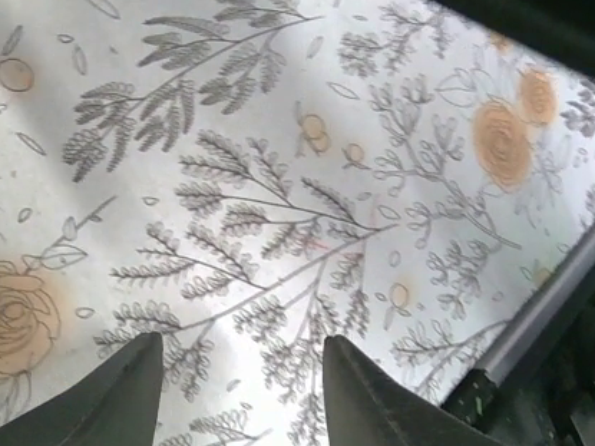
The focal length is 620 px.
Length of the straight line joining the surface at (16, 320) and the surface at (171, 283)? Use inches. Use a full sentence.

The surface at (16, 320) and the surface at (171, 283) sit about 1.8 in from each other.

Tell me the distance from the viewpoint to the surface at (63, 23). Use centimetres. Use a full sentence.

The distance between the lens and the surface at (63, 23) is 17.0 cm.

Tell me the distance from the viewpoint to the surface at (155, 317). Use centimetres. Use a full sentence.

Along the camera's viewing axis, the surface at (155, 317) is 17.2 cm out.

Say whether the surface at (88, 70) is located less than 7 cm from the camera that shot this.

no

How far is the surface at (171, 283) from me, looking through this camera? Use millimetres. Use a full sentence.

Looking through the camera, the surface at (171, 283) is about 177 mm away.

